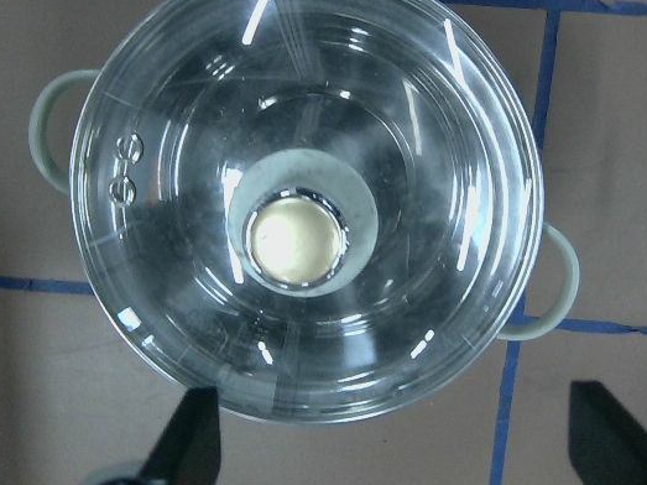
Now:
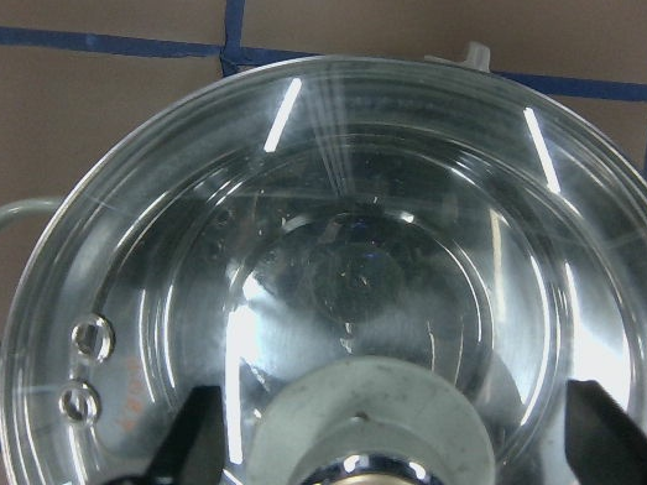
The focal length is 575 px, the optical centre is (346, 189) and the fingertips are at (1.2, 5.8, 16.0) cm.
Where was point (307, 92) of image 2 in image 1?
out of view
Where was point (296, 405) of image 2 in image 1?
[255, 177]
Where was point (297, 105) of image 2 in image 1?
out of view
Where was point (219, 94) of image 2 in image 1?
out of view
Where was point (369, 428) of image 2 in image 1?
[297, 181]
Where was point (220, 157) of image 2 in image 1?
[207, 39]
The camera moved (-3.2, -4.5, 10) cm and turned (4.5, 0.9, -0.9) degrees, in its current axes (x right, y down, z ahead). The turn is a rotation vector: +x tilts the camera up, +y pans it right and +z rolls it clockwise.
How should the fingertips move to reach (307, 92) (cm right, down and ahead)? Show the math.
Match in image 1: out of view, so can't triangulate
Estimated depth ≈ 19.3 cm
Right of the camera = (x - centre x) × depth / focal length = (307 - 346) × 19.3 / 575 = -1.3 cm
Down from the camera = (y - centre y) × depth / focal length = (92 - 189) × 19.3 / 575 = -3.3 cm
Offset = (right, down, depth) - fingertips = (-1.3, -3.3, 19.3) - (1.2, 5.8, 16.0) = (-2.5, -9.1, 3.3) cm
Between the fingers? no
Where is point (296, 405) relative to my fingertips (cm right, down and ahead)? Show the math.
Match in image 1: (255, 177)
Lens distortion: small
With the camera's turn undone = (255, 177) rotated by (-4.5, -0.9, 0.9) degrees = (245, 221)
Shift in y = 221 - 405 = -184 px
Pixels from centre = 221 - 189 = 32 px
Depth = (focal length × move down - pixels from centre × move ahead) / shift = (575 × (-4.5) - 32 × 10) / (-184) = (-2587.5 - 320) / (-184) = -2907.5 / (-184) = 15.8 cm
Right of the camera = (x - centre x) × depth / focal length = (296 - 346) × 15.8 / 575 = -1.4 cm
Down from the camera = (y - centre y) × depth / focal length = (405 - 189) × 15.8 / 575 = 5.9 cm
Offset = (right, down, depth) - fingertips = (-1.4, 5.9, 15.8) - (1.2, 5.8, 16.0) = (-2.6, 0.1, -0.2) cm
Between the fingers? maybe
